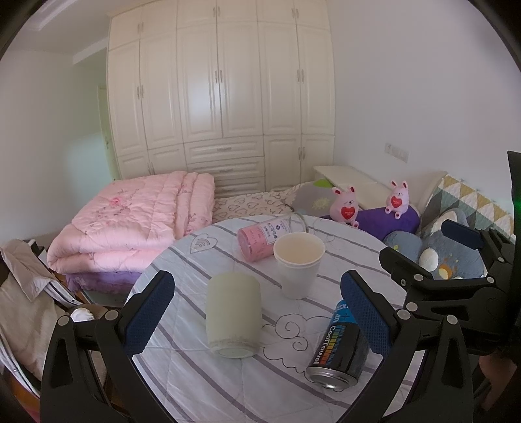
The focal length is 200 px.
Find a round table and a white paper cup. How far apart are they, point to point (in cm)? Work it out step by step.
Round table: at (195, 374), depth ≈ 18.1 cm
White paper cup: at (298, 265), depth ≈ 24.5 cm
Difference in the image plane ≈ 18.5 cm
Depth difference = 24.5 − 18.1 = 6.4 cm
Distance = √(difference in the image plane² + depth difference²) = √(18.5² + 6.4²) = 19.6 cm
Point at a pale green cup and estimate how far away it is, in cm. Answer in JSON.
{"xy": [233, 315], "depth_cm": 21.0}
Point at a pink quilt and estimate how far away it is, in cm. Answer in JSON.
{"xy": [137, 221], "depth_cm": 83.9}
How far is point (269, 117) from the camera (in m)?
1.771
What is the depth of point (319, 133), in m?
1.888
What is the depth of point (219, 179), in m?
1.977
